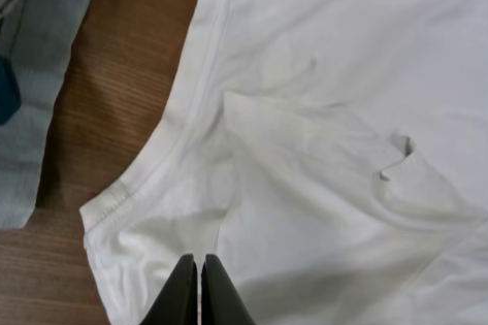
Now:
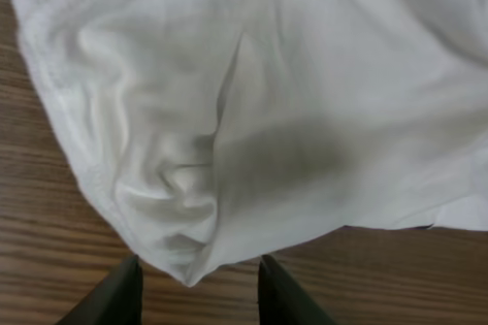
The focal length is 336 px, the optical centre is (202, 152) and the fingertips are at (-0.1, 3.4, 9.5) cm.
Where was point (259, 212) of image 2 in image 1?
out of view
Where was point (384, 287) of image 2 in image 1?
out of view
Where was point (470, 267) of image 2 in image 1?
out of view
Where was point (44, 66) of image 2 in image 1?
[97, 256]
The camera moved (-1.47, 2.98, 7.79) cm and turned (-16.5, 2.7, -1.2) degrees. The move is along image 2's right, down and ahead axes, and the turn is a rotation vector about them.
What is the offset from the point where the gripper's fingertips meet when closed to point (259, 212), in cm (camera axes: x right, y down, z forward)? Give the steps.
In image 1: out of view, so can't triangulate
Depth ≈ 15.6 cm
Right of the camera = (x - centre x) × depth / focal length = (259 - 202) × 15.6 / 336 = 2.6 cm
Down from the camera = (y - centre y) × depth / focal length = (212 - 152) × 15.6 / 336 = 2.8 cm
From the fingertips = (right, down, depth) - fingertips = (2.6, 2.8, 15.6) - (-0.1, 3.4, 9.5) = (2.7, -0.6, 6.1) cm
Would the fingertips close on that exact spot? no
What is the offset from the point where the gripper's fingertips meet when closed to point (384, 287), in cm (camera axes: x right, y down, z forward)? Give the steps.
In image 1: out of view, so can't triangulate
Depth ≈ 21.6 cm
Right of the camera ≈ 11.8 cm
Down from the camera ≈ 8.8 cm
From the fingertips = (right, down, depth) - fingertips = (11.8, 8.8, 21.6) - (-0.1, 3.4, 9.5) = (11.9, 5.4, 12.1) cm
Would the fingertips close on that exact spot? no
